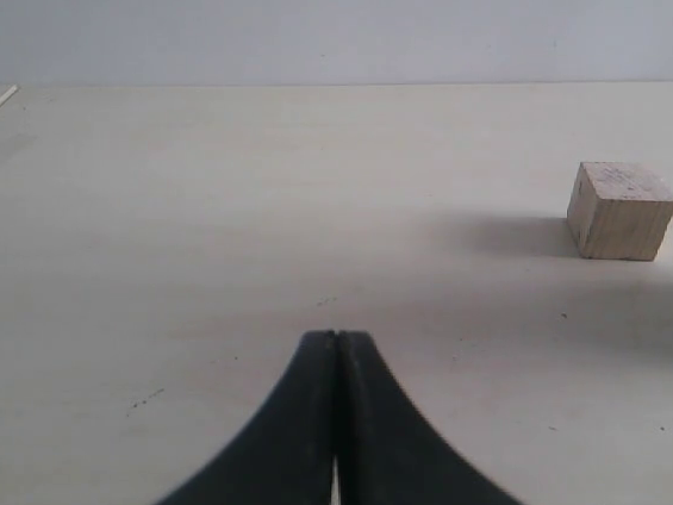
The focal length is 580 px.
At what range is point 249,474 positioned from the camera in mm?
70

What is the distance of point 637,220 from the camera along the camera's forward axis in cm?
39.0

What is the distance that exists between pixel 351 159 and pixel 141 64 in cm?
28.4

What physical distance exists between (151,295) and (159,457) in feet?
0.399

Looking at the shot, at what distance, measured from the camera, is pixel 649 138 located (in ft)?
1.802

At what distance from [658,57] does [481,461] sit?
537 mm

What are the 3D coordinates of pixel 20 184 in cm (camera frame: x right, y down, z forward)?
(-26.8, -5.9, 50.0)

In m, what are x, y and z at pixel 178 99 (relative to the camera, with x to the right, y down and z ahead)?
(-0.173, -0.167, 0.633)

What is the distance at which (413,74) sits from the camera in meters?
0.646

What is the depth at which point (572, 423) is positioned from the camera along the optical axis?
31.1cm

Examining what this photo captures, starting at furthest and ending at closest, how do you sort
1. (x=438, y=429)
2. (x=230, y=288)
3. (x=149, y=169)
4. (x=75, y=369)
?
(x=149, y=169) → (x=230, y=288) → (x=75, y=369) → (x=438, y=429)

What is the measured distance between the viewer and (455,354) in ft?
1.141

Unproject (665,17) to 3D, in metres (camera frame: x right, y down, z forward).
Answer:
(0.341, -0.245, 0.603)

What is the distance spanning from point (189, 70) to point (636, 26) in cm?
48.1

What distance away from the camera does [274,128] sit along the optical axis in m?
0.578

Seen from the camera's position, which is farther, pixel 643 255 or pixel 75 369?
pixel 643 255

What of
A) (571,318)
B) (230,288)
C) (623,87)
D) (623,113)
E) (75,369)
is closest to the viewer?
(75,369)

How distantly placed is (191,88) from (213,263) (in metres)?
0.318

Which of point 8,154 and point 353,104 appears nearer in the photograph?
point 8,154

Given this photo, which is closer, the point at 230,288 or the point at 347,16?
the point at 230,288

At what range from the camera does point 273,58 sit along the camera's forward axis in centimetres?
63.5

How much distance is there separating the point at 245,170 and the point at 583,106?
0.357m

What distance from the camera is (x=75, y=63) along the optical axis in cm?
64.2
